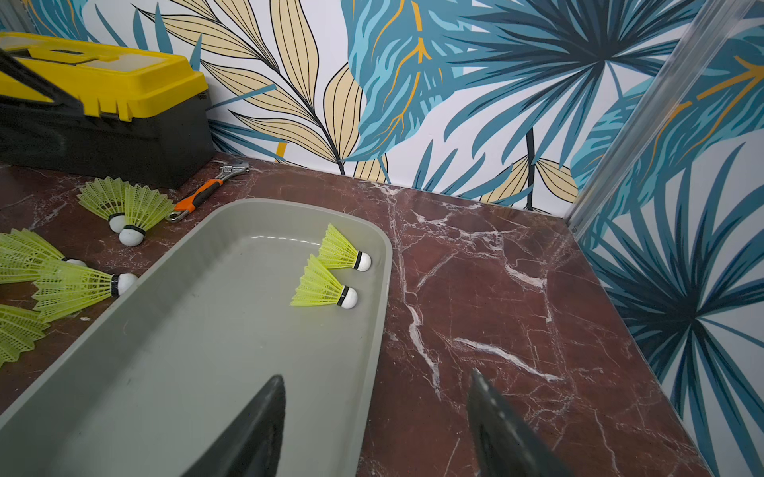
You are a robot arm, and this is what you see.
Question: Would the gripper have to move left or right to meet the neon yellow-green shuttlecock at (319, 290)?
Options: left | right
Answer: left

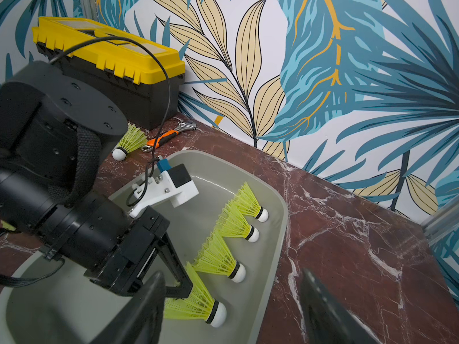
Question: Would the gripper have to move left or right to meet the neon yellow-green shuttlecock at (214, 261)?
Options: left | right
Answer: left

